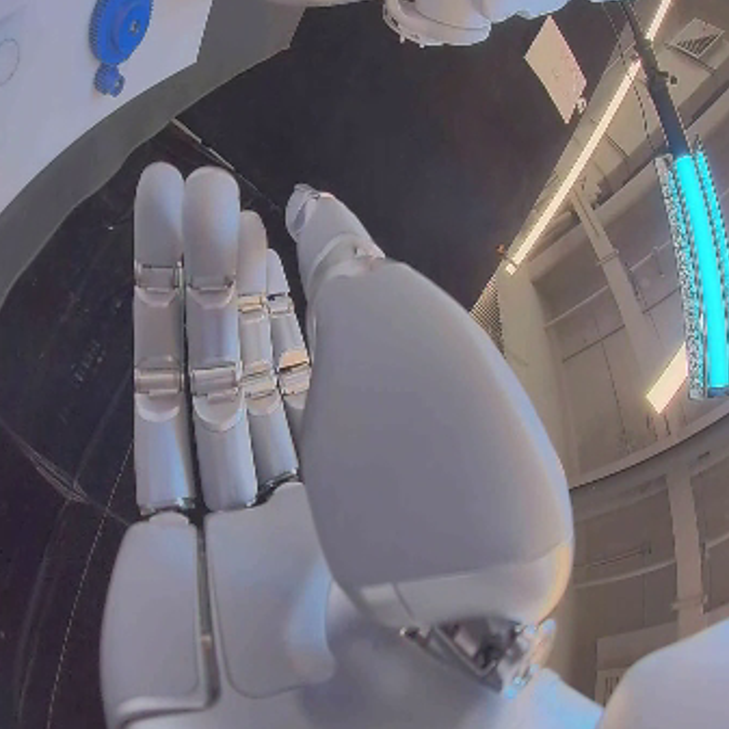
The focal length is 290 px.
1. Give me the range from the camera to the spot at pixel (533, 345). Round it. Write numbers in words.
two hundred thirty-four centimetres
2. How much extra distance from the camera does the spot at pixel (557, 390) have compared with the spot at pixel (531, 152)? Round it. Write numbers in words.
one hundred fifty-five centimetres
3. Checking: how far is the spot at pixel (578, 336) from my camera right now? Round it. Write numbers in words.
two hundred forty-three centimetres
